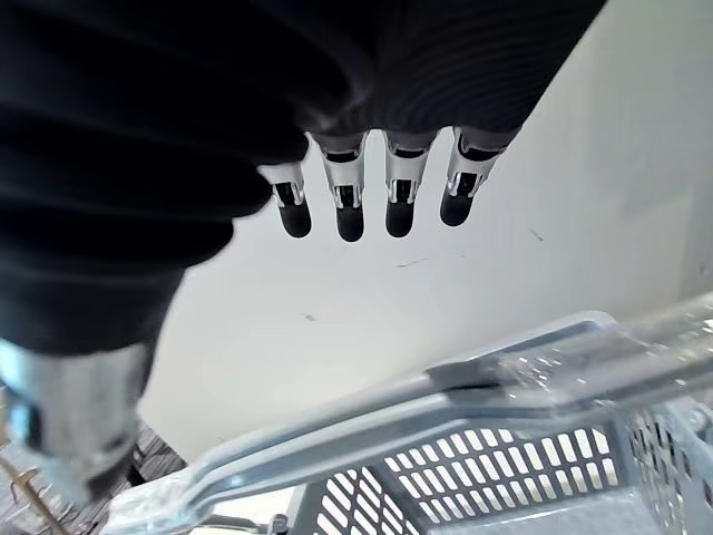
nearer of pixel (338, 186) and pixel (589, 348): Pixel (589, 348)
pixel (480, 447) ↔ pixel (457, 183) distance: 26.4 cm
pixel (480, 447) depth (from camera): 31.1 cm
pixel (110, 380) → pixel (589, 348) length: 16.1 cm
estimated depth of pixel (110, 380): 7.7 cm
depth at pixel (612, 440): 28.4 cm
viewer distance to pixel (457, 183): 15.3 cm
